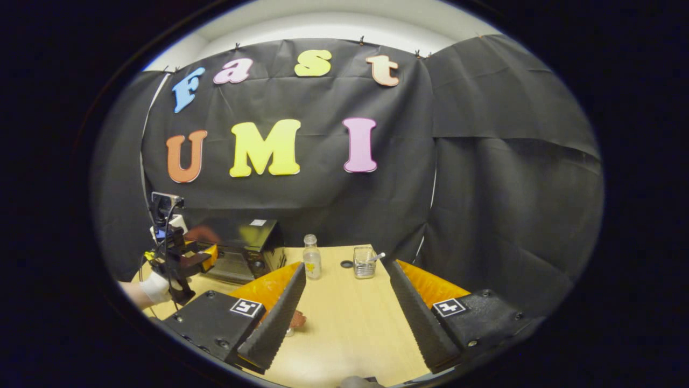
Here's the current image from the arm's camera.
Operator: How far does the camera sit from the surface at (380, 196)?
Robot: 0.863 m
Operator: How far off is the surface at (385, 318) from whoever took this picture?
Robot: 0.364 m
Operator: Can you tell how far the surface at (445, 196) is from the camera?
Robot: 0.778 m
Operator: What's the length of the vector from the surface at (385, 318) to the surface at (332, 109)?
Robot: 0.952 m
